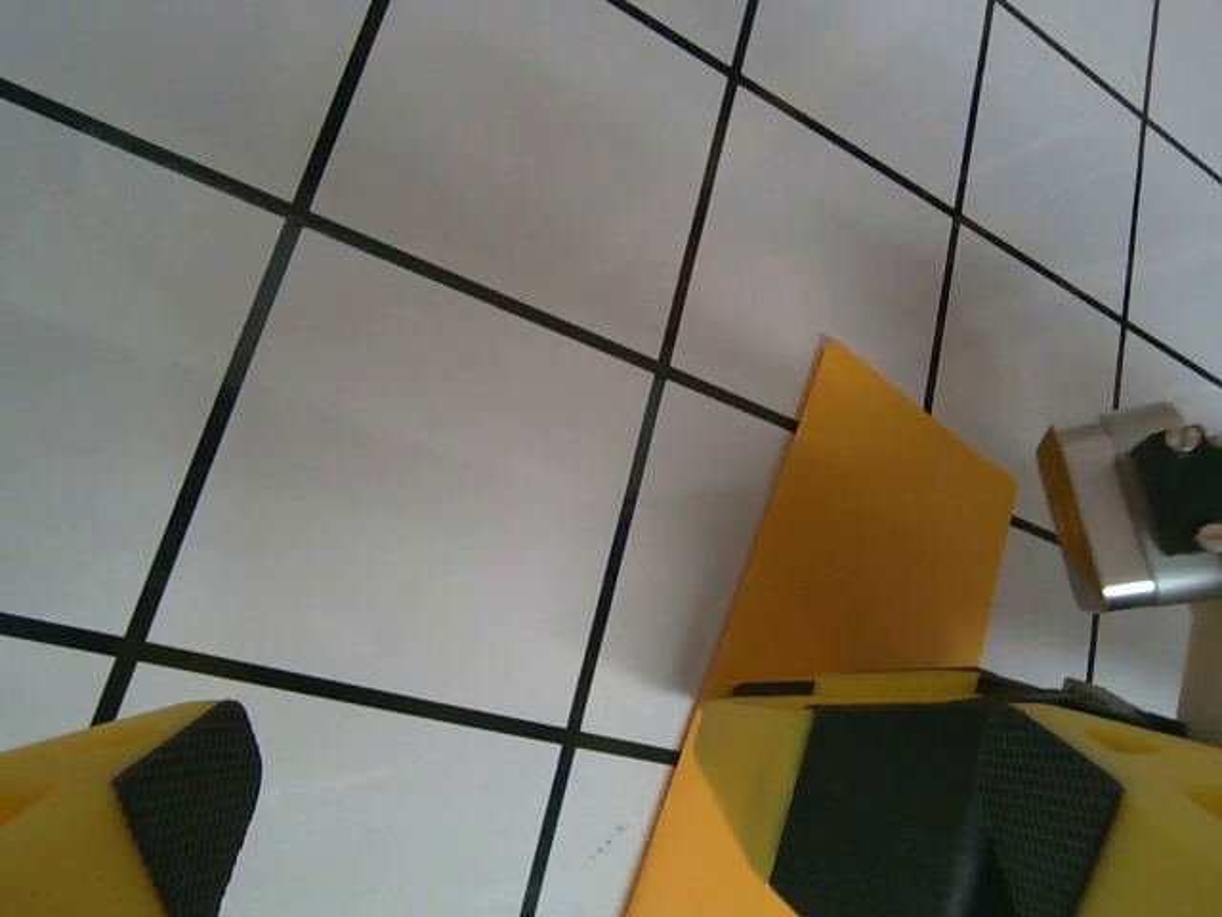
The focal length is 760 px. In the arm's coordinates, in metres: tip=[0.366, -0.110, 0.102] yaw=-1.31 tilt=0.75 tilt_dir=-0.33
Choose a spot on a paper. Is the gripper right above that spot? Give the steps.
Paper: pixel (869, 535)
Spot straight below the gripper: (432, 660)
Offset right in the picture ≈ 0.136 m
Offset up in the picture ≈ 0.032 m
Picture right, in the arm's axes = (cos(yaw), sin(yaw)) = (cos(-1.31), sin(-1.31)) = (0.258, -0.966)
Picture up, in the arm's axes = (-sin(yaw), cos(yaw)) = (0.966, 0.258)
Move = offset right × picture right + offset up × picture up = 0.136 × (0.258, -0.966) + 0.032 × (0.966, 0.258) = (0.066, -0.123) m
Goal = tip + move = (0.366, -0.110) + (0.066, -0.123) = (0.432, -0.233) m
Distance to move = √(0.066² + (-0.123)²) = 0.140 m
Lined up (within 0.02 m)? 0.140 ≥ 0.02, so no
